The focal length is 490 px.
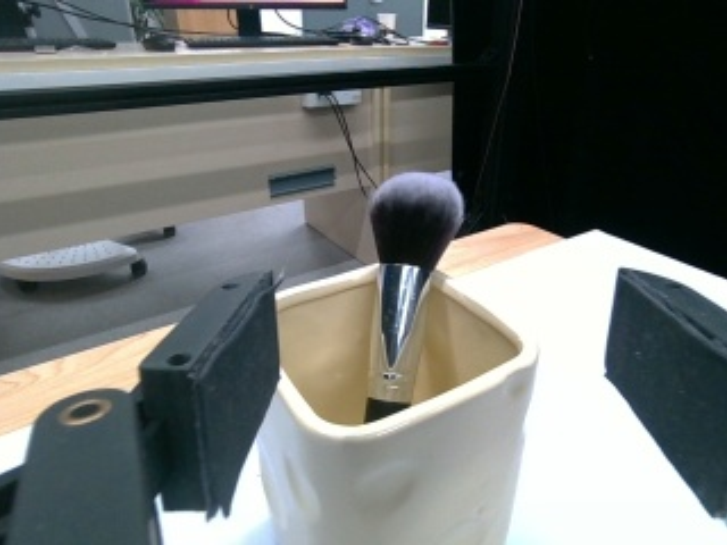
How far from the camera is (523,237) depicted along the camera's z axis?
534mm

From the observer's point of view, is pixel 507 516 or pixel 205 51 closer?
pixel 507 516

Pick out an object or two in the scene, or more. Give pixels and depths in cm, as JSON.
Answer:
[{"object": "cup", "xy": [398, 455], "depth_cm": 12.9}]

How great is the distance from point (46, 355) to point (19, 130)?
0.618 m

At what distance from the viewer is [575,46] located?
1.267m

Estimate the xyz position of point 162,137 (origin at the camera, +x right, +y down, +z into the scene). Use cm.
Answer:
(-49.7, -33.5, 124.9)

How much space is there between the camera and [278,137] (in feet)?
4.541

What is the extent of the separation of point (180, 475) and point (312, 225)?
2.083 meters

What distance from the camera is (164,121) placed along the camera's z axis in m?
1.232

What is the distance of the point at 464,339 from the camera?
0.185 metres

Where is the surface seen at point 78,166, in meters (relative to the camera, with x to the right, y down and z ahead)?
(-0.668, -0.248, 1.191)

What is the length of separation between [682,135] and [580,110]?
301 mm

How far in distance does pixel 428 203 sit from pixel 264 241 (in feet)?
6.202

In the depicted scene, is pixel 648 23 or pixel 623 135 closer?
pixel 648 23

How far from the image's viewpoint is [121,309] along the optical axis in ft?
5.222

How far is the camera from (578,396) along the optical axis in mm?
287

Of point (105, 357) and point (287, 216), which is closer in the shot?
point (105, 357)

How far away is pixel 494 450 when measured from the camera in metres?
0.152
